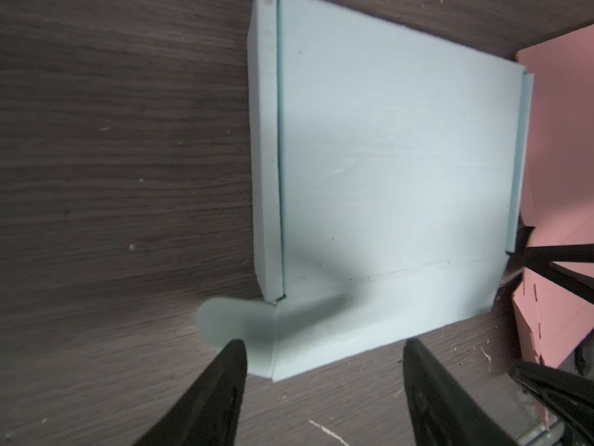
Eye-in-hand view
The estimated depth of the point at (244, 220) from the camera is 13.1 centimeters.
The z-distance from the camera to the point at (294, 236) is 9.6 centimeters.
The segment joining the point at (313, 264) and the point at (186, 210) has a length of 6.5 centimeters.
